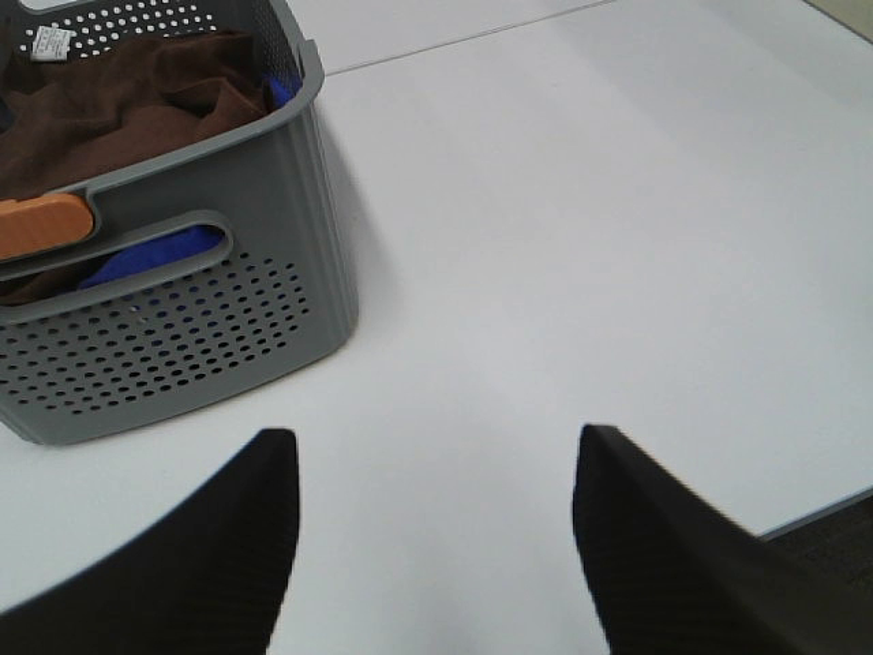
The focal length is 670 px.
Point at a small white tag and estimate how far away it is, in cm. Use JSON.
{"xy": [51, 41], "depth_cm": 55.5}
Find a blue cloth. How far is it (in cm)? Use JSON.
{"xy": [157, 253], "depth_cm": 34.1}
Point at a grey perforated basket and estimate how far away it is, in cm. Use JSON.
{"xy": [203, 340], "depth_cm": 38.8}
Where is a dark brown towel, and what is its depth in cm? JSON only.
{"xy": [128, 118], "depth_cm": 48.8}
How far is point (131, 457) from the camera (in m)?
0.422
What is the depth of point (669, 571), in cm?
8.1
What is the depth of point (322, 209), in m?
0.368
